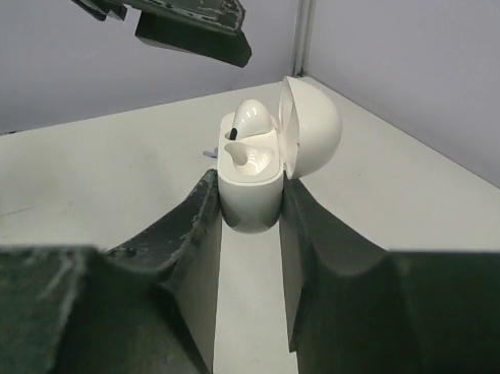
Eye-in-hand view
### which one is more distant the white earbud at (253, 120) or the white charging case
the white earbud

